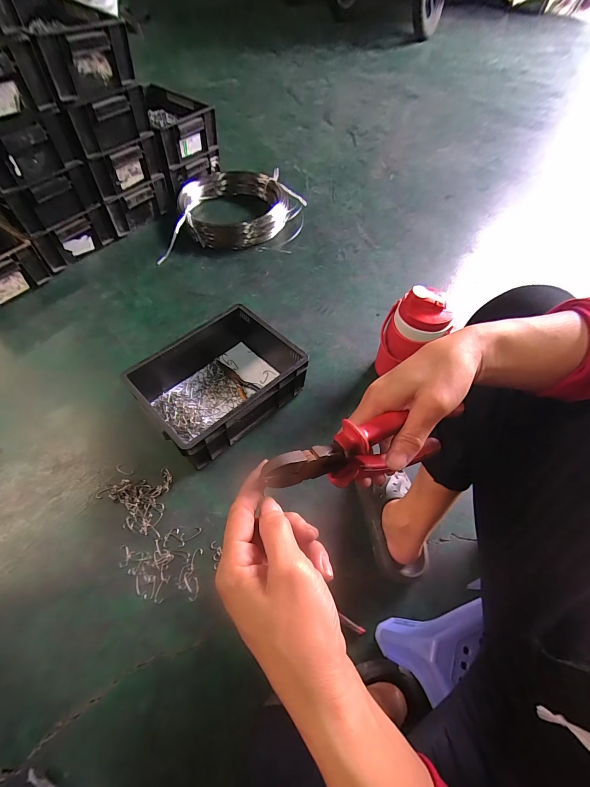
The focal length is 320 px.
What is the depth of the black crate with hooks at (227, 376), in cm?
73.8
